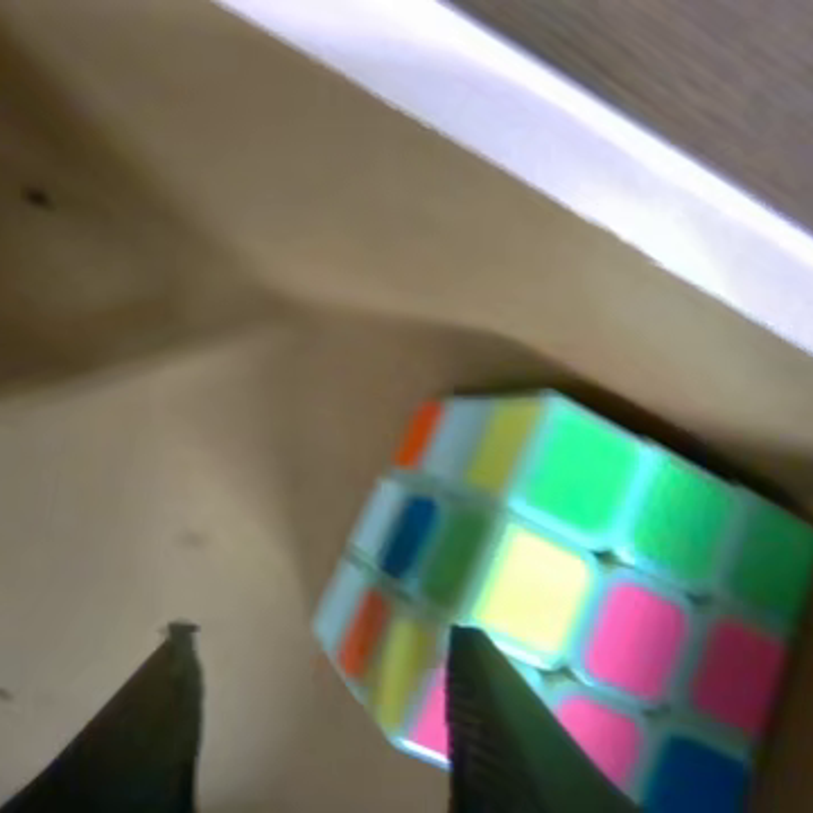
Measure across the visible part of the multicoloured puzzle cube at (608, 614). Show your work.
Physical size ≈ 7.7 cm
Edges: (355, 533), (781, 670)
Size in the image = √((781 − 355)² + (670 − 533)²) = 447 px
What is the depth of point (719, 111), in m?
0.19
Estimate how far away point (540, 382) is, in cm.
12.8
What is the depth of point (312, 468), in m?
0.16
